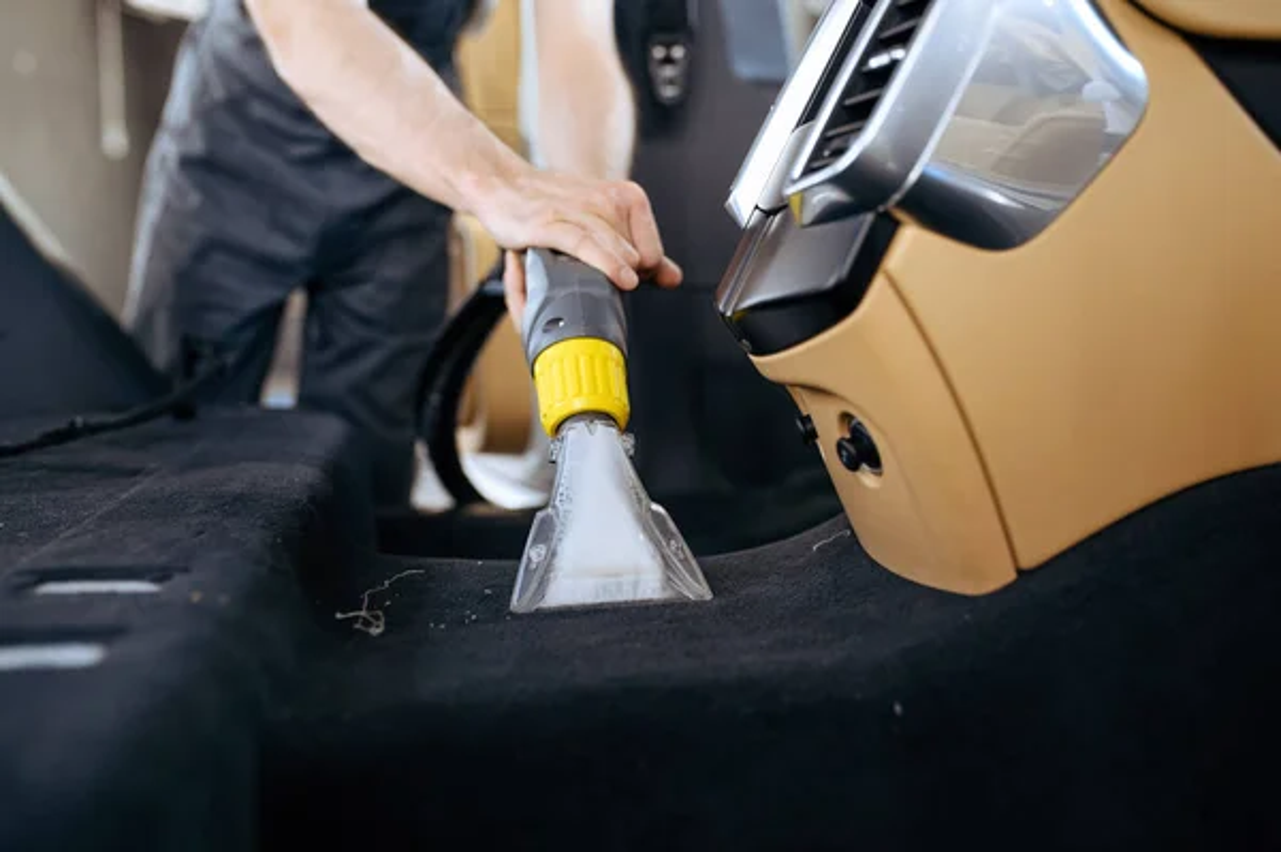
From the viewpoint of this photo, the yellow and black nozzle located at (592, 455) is 0.98 metres away.
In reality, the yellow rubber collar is 0.05 metres wide.
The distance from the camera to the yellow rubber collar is 0.99 metres.
